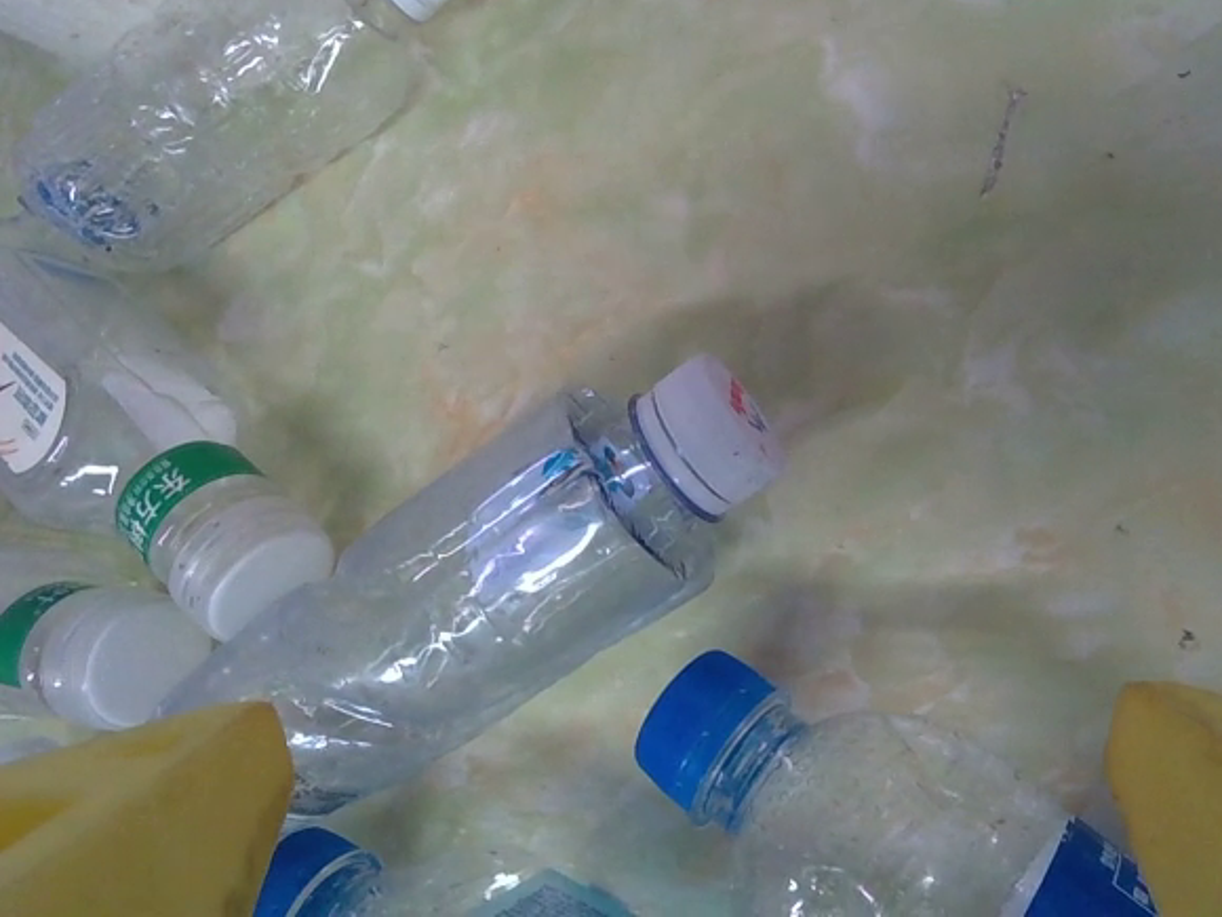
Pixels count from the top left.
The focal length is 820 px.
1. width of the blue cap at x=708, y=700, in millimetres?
15
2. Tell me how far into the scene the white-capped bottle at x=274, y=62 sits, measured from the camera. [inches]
9.5
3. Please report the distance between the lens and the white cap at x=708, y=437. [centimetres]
16.5
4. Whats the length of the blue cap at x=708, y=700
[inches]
1.1
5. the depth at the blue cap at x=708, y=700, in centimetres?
16.0
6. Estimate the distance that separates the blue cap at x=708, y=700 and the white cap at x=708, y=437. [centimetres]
5.2
